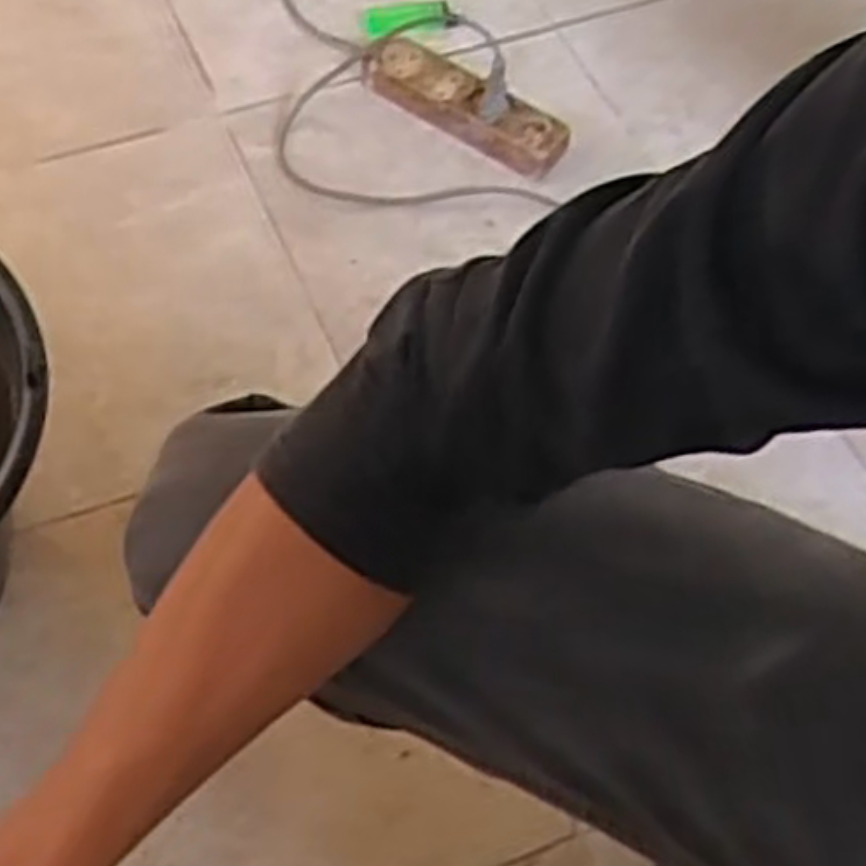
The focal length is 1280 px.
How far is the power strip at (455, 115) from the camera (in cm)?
100.6
